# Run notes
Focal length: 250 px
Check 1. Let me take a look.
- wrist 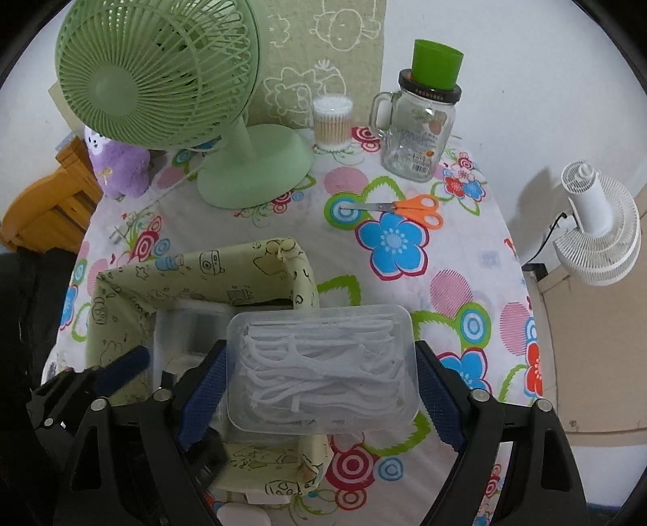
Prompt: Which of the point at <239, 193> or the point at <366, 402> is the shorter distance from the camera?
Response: The point at <366, 402>.

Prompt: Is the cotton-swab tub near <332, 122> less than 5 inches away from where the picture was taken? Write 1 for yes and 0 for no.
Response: 0

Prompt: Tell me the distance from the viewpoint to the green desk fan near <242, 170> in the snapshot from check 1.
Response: About 11.8 inches.

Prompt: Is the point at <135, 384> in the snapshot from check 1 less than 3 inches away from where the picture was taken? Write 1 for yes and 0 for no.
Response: 0

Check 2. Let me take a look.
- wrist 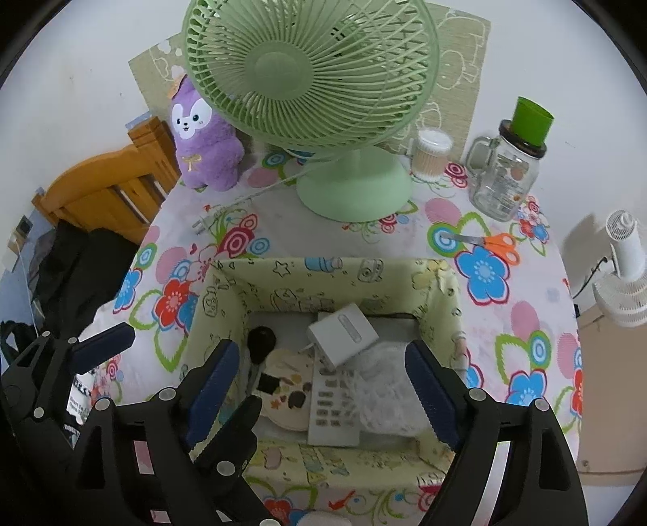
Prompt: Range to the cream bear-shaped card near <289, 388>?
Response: About 8.3 inches.

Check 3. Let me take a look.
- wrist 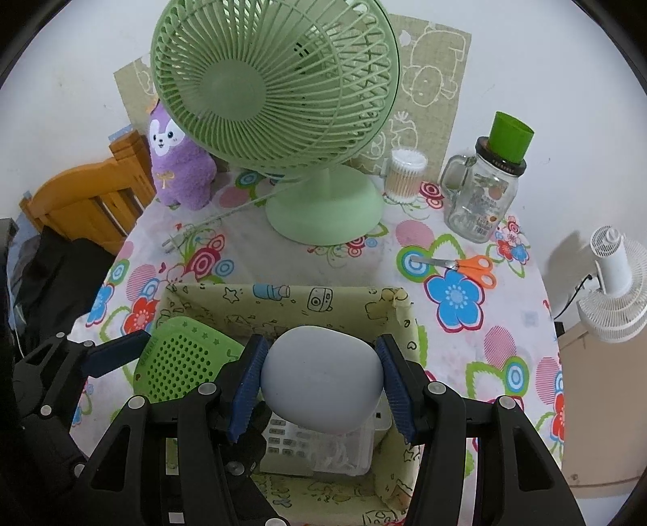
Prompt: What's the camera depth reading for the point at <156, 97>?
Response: About 10.3 inches.

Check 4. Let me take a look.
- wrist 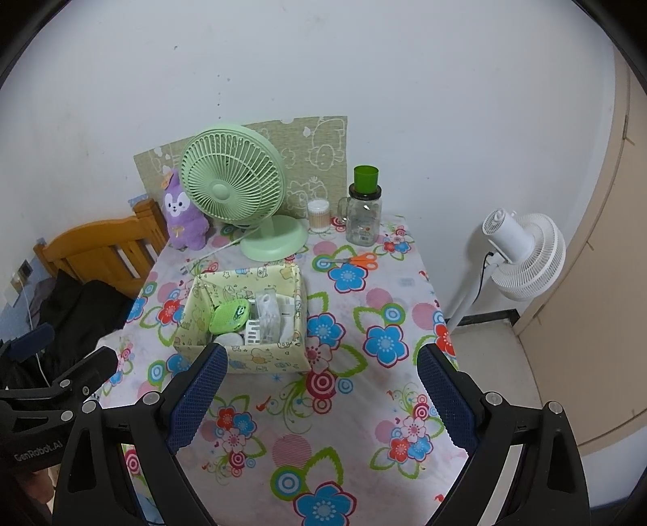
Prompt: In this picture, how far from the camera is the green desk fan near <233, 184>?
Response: About 15.2 inches.

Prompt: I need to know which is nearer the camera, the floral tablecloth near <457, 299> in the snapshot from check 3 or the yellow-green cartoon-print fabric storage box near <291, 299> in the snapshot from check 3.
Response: The yellow-green cartoon-print fabric storage box.

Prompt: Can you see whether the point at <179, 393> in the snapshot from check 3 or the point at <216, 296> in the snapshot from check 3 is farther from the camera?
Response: The point at <216, 296> in the snapshot from check 3.

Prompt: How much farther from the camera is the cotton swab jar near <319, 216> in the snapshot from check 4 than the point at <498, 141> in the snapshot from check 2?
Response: 14.8 inches.

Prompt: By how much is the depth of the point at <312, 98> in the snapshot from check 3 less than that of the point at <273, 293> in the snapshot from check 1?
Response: 3.1 inches.

